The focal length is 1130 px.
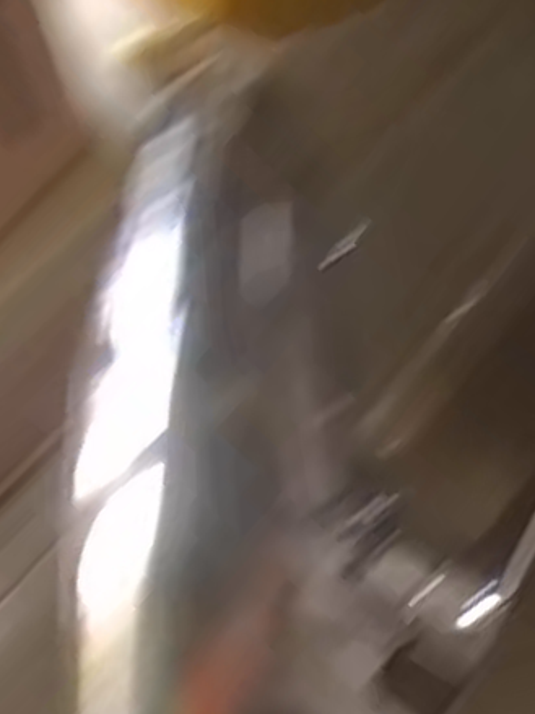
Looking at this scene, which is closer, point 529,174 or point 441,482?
point 529,174

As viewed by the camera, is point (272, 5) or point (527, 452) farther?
point (527, 452)

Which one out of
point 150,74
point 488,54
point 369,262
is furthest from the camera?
point 369,262

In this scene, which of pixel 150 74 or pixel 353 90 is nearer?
pixel 150 74

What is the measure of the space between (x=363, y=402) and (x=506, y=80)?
270mm

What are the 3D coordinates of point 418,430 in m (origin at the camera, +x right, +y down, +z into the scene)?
(0.115, 0.055, 0.855)

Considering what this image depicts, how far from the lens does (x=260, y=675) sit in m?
0.462

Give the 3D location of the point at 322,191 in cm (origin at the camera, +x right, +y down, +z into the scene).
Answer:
(4.0, -12.0, 80.8)

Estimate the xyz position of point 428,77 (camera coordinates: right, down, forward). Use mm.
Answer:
(109, -190, 748)

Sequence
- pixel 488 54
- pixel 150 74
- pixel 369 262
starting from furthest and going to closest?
pixel 369 262 → pixel 488 54 → pixel 150 74

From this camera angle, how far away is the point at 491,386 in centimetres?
83.3

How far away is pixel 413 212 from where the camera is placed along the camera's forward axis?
797 millimetres

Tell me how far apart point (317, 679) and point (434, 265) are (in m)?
0.409

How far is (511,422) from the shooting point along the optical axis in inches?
32.95

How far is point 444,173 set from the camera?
2.552 ft

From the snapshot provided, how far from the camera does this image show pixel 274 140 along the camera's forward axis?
795mm

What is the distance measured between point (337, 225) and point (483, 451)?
0.670ft

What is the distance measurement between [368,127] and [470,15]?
108 mm

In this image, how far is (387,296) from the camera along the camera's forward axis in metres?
0.832

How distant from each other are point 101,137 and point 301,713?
0.240 m

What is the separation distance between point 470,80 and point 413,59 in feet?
0.135

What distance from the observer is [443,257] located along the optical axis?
2.638 feet

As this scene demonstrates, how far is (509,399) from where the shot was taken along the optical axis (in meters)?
0.833
